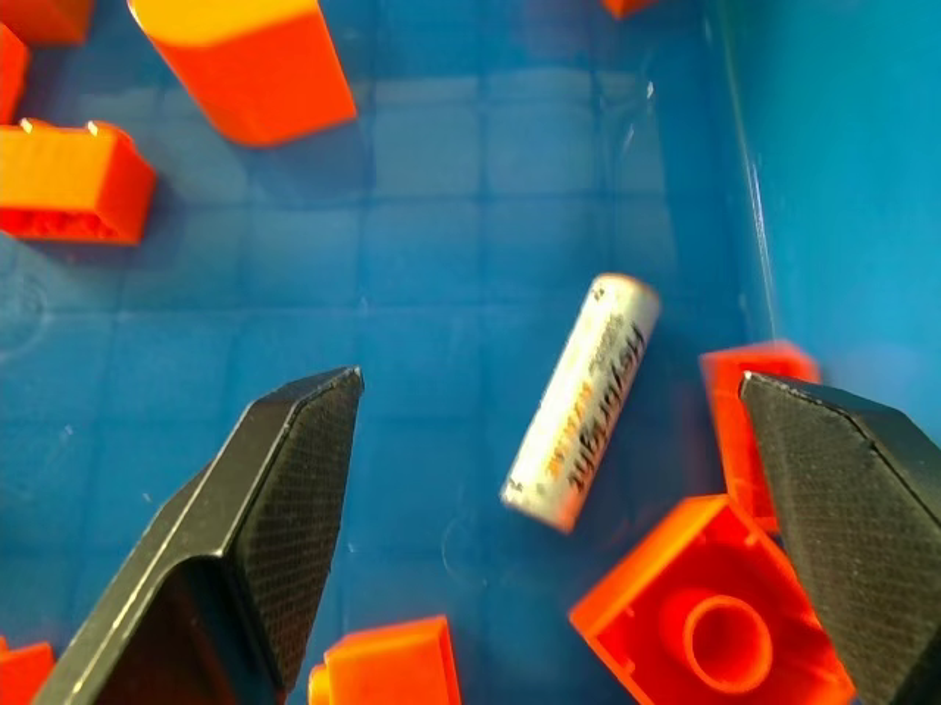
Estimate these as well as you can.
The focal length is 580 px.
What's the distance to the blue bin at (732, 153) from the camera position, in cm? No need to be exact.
About 16 cm

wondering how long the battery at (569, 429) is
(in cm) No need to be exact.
About 6 cm

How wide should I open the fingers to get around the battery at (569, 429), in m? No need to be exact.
About 0.02 m

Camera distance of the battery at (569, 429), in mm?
About 133 mm

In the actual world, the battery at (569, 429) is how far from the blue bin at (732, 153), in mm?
About 96 mm

